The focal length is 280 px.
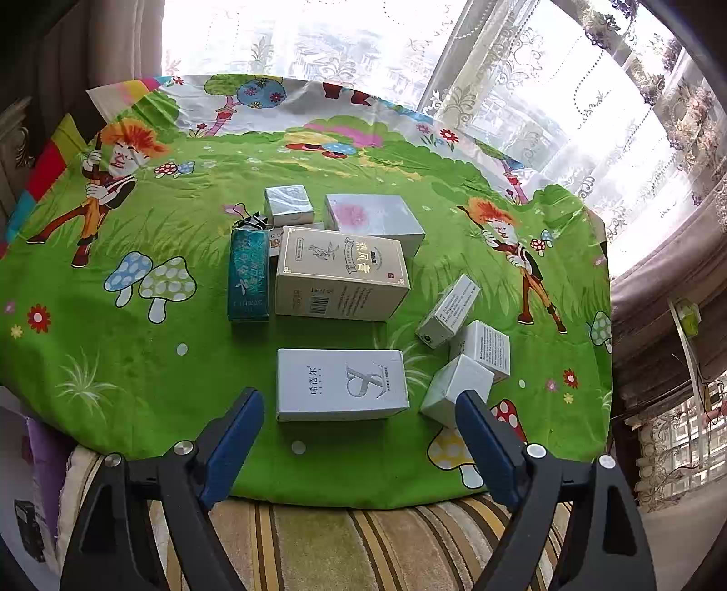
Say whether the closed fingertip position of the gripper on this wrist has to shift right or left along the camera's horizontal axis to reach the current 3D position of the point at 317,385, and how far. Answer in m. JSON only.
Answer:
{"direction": "left", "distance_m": 0.024}

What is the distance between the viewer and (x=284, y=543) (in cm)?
12.0

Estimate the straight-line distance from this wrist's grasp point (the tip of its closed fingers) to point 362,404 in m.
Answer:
0.042

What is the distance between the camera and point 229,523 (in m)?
0.122

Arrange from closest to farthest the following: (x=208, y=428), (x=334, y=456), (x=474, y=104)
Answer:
(x=208, y=428), (x=334, y=456), (x=474, y=104)

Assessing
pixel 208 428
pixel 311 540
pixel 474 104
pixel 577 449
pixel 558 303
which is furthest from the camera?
pixel 474 104

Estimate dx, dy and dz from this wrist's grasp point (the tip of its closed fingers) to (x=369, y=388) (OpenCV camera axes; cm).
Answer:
(0.7, 1.2, 4.3)

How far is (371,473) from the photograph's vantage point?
0.577ft

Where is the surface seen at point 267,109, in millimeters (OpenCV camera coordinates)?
(-172, -389, 409)

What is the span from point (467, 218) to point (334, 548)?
0.426m

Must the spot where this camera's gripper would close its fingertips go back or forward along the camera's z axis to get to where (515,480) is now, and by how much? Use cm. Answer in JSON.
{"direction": "back", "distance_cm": 7.1}

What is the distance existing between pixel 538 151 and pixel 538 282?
0.407 metres

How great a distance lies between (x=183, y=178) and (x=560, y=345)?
21.22 inches

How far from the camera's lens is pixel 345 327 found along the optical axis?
23.2 cm

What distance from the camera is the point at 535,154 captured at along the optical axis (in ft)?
1.643

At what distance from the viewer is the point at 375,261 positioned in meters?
0.208

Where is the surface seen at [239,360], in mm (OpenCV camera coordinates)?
(-88, 34, 194)

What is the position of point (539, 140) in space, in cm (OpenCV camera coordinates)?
(43.0, -41.3, 46.6)

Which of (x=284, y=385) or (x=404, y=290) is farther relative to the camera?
(x=404, y=290)

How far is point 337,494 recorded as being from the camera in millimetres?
161

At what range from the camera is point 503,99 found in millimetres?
442

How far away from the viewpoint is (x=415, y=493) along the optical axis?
0.564ft

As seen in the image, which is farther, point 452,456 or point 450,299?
point 450,299

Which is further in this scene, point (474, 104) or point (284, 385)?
point (474, 104)

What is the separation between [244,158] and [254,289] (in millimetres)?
246

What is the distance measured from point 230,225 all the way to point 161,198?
111mm

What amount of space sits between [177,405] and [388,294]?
0.581 ft
